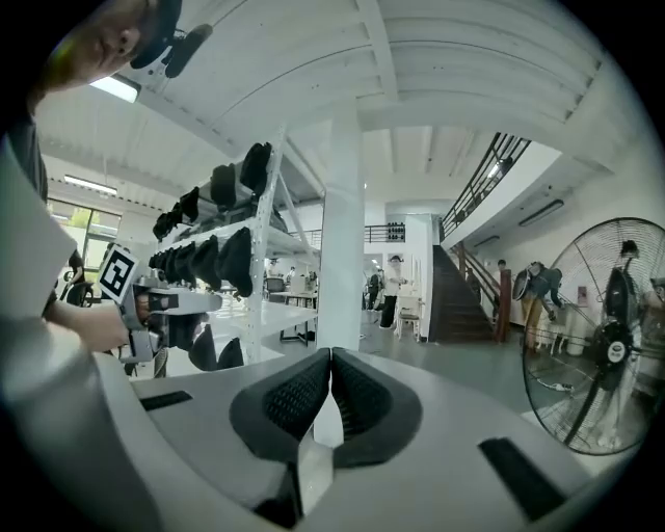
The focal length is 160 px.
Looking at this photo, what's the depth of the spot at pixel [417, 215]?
It's 5.41 m away.
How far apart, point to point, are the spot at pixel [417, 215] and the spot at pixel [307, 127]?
Approximately 5.61 m.
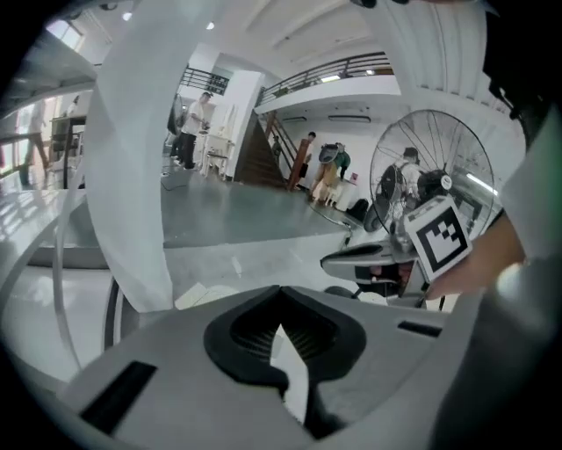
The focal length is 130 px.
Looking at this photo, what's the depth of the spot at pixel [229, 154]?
It's 2.10 m away.
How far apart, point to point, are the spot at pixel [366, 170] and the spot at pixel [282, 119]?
Approximately 3.15 m.
